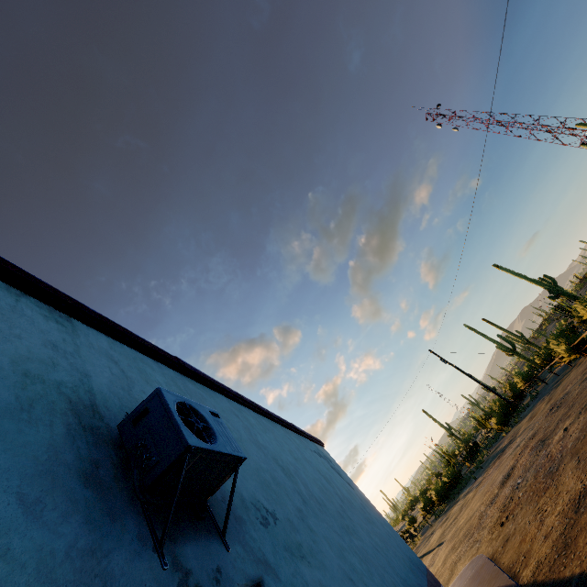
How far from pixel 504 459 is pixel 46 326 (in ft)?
68.6

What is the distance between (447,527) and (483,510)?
8051 mm

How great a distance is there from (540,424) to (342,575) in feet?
50.2

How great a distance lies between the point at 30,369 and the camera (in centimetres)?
189

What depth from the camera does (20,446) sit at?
143 cm

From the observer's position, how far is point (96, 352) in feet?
9.04

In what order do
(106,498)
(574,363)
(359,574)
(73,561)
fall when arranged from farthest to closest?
(574,363) > (359,574) > (106,498) > (73,561)

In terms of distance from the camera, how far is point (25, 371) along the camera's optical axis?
1.84 metres

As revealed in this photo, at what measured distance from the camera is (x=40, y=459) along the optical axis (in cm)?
145

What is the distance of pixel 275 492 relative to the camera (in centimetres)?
354

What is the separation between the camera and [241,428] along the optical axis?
14.7 ft

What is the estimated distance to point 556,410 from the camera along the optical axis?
12.8m

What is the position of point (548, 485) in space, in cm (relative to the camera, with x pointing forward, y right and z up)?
(707, 615, -463)

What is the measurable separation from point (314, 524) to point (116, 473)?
9.89 ft

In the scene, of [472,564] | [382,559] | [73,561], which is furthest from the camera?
[472,564]

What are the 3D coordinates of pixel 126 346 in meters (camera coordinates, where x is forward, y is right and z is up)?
(3.43, -1.96, -0.62)

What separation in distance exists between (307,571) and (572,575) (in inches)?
159

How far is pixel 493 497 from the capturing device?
11.3m

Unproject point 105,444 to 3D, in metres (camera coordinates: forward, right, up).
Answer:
(1.89, -1.22, -0.97)

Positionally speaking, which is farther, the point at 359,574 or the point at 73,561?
the point at 359,574

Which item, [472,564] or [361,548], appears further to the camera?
[472,564]

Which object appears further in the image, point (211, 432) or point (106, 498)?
point (211, 432)

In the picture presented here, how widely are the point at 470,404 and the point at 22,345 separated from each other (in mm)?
88682
